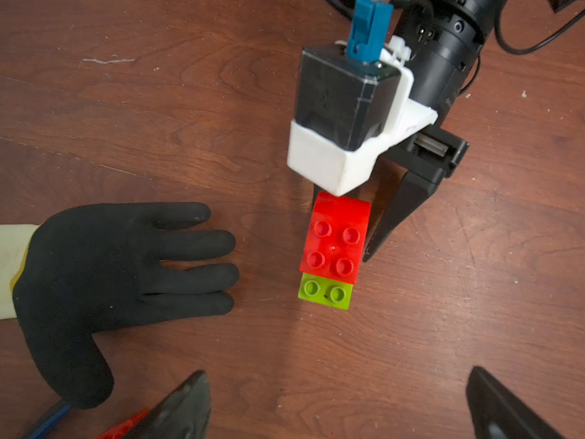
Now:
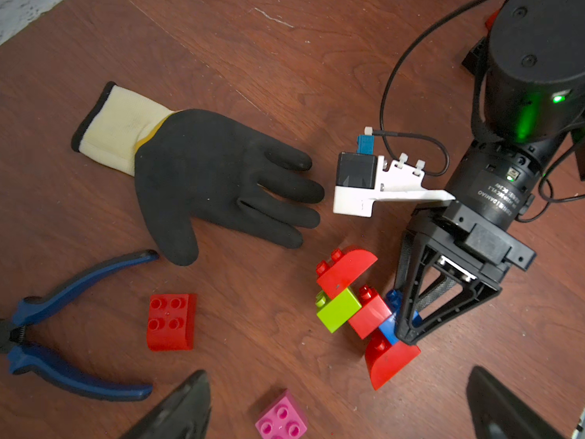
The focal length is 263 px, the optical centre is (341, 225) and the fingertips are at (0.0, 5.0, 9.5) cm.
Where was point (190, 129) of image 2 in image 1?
[57, 240]
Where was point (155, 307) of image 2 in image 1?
out of view
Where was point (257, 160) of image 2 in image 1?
[144, 238]
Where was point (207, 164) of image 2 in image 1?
[93, 269]
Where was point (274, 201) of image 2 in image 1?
[179, 276]
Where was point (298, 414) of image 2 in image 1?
out of view
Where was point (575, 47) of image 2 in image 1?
out of view
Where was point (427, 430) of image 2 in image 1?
[445, 434]
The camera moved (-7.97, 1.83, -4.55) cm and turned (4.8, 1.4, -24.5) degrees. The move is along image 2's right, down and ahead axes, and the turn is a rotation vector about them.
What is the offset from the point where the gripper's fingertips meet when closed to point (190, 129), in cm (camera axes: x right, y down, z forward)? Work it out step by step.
In image 1: (57, 240)
Lens distortion: small
Corrected for the turn = (57, 240) rotated by (-4.8, -1.4, 24.5) degrees = (61, 139)
Parallax in x = 61 - 190 = -129 px
Pixels from centre = 61 - 341 = -280 px
Depth = (focal length * move right - pixels from centre * move ahead) / parallax = (263 * (-7.97) - (-280) * (-4.55)) / (-129) = (-2096.11 - 1274) / (-129) = -3370.11 / (-129) = 26.1 cm
Right of the camera: about -15.0 cm
Down from the camera: about -9.0 cm
From the fingertips = (right, down, depth) - fingertips = (-15.0, -9.0, 26.1) - (0.0, 5.0, 9.5) = (-15.0, -14.0, 16.6) cm
Between the fingers? no
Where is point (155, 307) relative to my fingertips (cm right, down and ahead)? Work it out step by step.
In image 1: out of view, so can't triangulate
Depth: about 22.9 cm
Right of the camera: about -16.2 cm
Down from the camera: about 6.6 cm
From the fingertips = (right, down, depth) - fingertips = (-16.2, 6.6, 22.9) - (0.0, 5.0, 9.5) = (-16.2, 1.6, 13.4) cm
Between the fingers? no
